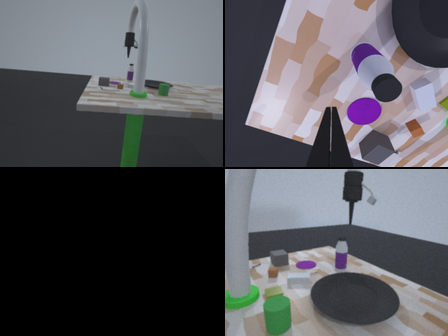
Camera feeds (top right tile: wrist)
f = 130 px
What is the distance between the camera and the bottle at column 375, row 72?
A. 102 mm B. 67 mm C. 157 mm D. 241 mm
C.

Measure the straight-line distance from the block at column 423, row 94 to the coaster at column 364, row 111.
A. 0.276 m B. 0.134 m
B.

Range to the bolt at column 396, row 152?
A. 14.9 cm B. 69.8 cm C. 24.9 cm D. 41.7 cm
D.

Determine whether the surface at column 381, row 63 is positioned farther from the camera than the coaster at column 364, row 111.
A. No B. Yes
A.

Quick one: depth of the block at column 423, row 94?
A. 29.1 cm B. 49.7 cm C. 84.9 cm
A.

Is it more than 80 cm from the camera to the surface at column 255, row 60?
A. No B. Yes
B.

